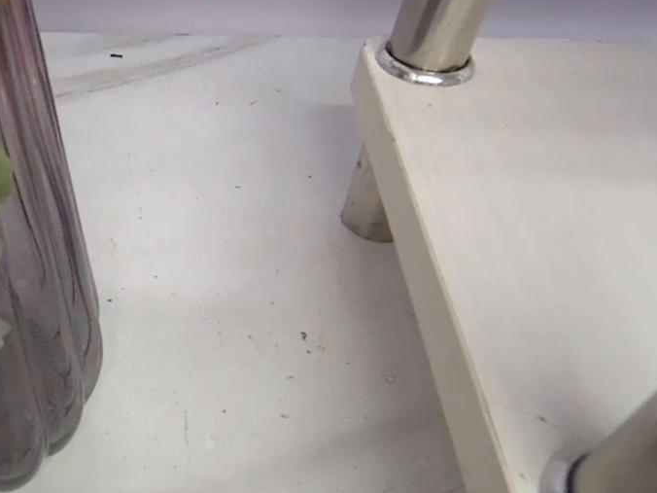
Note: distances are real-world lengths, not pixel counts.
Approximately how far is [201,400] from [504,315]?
0.092 meters

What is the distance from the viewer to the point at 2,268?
133 millimetres

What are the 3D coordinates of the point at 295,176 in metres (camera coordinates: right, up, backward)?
(-0.017, 0.029, -0.310)

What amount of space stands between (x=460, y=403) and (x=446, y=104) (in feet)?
0.357

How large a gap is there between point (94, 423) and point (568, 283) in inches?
5.17

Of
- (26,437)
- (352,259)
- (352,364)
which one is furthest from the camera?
(352,259)

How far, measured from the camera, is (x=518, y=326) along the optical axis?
170mm

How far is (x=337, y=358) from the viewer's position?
0.783ft

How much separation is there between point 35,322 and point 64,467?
0.057 m

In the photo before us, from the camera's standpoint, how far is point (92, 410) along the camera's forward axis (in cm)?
19.8

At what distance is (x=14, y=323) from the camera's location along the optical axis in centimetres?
14.0

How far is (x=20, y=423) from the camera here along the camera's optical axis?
0.153 metres

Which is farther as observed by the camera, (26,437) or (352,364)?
(352,364)

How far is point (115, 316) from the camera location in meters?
0.228

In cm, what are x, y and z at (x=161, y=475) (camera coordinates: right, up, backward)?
(-4.8, -6.4, -18.9)

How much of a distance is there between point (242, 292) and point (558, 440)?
0.421 ft

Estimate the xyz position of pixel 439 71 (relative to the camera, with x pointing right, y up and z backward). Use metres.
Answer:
(0.032, 0.053, -0.250)

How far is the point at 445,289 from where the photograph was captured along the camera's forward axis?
174 mm

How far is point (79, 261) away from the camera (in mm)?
166

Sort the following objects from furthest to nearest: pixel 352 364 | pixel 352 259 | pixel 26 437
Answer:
pixel 352 259 > pixel 352 364 > pixel 26 437

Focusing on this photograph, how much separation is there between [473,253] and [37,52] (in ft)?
0.379
